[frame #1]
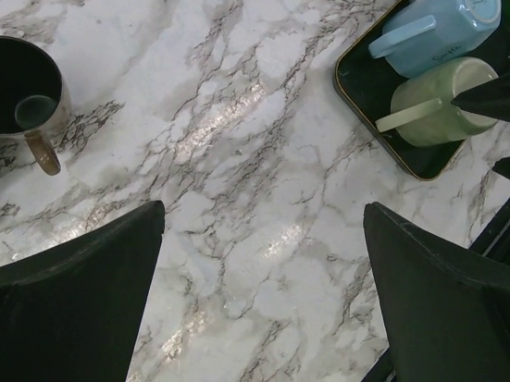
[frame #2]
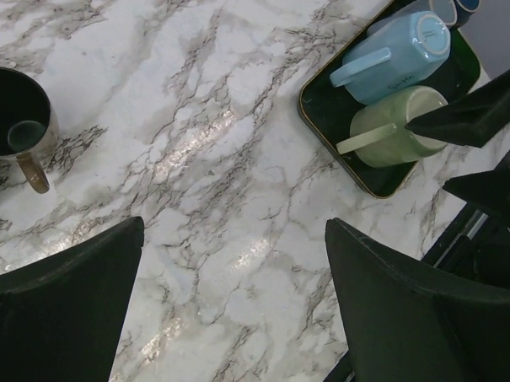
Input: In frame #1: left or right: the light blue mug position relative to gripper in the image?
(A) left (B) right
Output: (B)
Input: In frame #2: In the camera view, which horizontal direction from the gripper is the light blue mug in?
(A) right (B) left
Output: (A)
